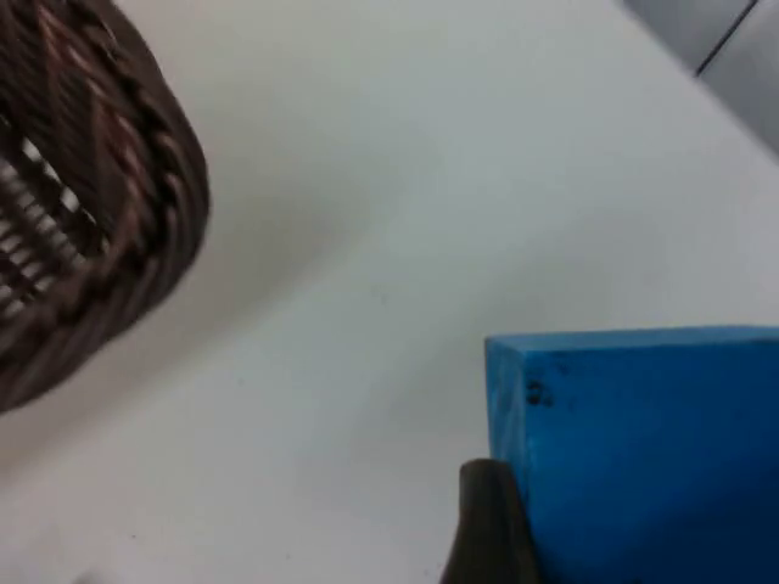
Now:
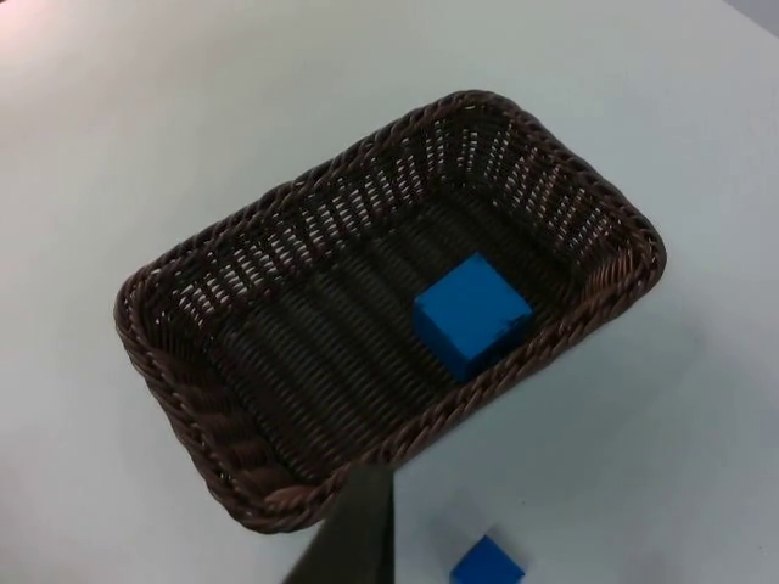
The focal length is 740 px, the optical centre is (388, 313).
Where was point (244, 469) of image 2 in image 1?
out of view
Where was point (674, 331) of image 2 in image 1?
[359, 288]
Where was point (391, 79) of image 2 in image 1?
out of view
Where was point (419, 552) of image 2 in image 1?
out of view
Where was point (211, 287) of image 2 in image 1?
out of view
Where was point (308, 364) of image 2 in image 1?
out of view
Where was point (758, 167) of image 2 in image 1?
[487, 65]
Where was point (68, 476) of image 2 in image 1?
out of view
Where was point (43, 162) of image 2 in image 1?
out of view
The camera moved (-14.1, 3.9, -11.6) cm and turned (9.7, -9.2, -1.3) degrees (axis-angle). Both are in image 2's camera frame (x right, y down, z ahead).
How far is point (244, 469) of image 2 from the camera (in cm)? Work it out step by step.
Match in image 1: out of view, so can't triangulate
Estimated depth ≈ 39.4 cm
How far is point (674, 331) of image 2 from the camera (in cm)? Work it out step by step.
Match in image 1: (359, 288)
Lens distortion: small
Corrected for the turn = (359, 288) rotated by (-9.7, 9.2, 1.3) degrees = (478, 415)
Shift in x = 478 - 674 = -196 px
Pixels from centre = 478 - 388 = 90 px
Depth = (focal length · move right - pixels from centre · move ahead) / shift = (740 · (-14.1) - 90 · (-11.6)) / (-196) = (-10434 - (-1044)) / (-196) = -9390 / (-196) = 47.9 cm
